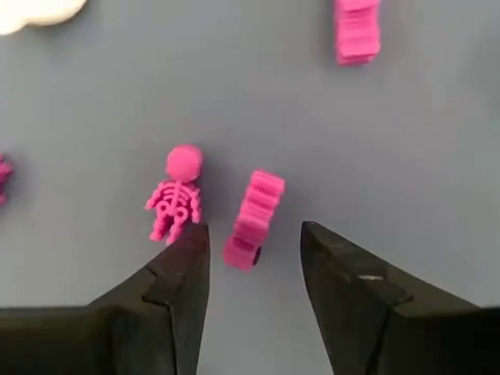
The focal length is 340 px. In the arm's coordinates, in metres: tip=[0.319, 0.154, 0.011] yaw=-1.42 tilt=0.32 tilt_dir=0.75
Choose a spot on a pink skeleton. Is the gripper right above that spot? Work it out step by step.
Pink skeleton: at (172, 198)
Going straight down, the gripper lands at: (255, 246)
Error right in the picture ~ -0.029 m
Error up in the picture ~ 0.015 m
Picture right, in the arm's axes = (cos(yaw), sin(yaw)) = (cos(-1.42), sin(-1.42)) = (0.150, -0.989)
Picture up, in the arm's axes = (-sin(yaw), cos(yaw)) = (0.989, 0.150)
Move = error right * picture right + error up * picture up = -0.029 * (0.150, -0.989) + 0.015 * (0.989, 0.150) = (0.010, 0.031) m
New position = tip + move = (0.319, 0.154) + (0.010, 0.031) = (0.329, 0.185) m
Distance to move = sqrt(0.010**2 + 0.031**2) = 0.033 m
Lined up (within 0.02 m)? 0.033 >= 0.02, so no
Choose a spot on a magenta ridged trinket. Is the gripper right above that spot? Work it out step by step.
Magenta ridged trinket: at (253, 218)
Going straight down, the gripper lands at: (255, 246)
Error right in the picture ~ -0.001 m
Error up in the picture ~ 0.009 m
Picture right, in the arm's axes = (cos(yaw), sin(yaw)) = (cos(-1.42), sin(-1.42)) = (0.150, -0.989)
Picture up, in the arm's axes = (-sin(yaw), cos(yaw)) = (0.989, 0.150)
Move = error right * picture right + error up * picture up = -0.001 * (0.150, -0.989) + 0.009 * (0.989, 0.150) = (0.009, 0.002) m
New position = tip + move = (0.319, 0.154) + (0.009, 0.002) = (0.328, 0.156) m
Distance to move = sqrt(0.009**2 + 0.002**2) = 0.009 m
Lined up (within 0.02 m)? 0.009 < 0.02, so yes
